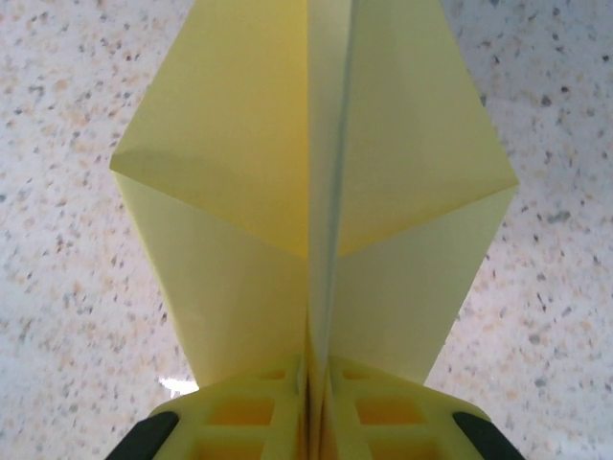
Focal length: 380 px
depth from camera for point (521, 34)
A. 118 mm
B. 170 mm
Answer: A
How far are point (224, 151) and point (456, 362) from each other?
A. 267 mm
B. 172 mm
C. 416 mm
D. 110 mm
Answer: D
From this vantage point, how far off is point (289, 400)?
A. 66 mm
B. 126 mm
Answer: A
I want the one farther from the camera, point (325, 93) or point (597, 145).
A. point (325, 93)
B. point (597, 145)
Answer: B
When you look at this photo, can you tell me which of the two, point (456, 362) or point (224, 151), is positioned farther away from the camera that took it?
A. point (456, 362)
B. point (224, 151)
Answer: A
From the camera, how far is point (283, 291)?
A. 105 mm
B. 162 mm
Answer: A
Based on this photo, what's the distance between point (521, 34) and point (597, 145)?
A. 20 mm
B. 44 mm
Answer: B
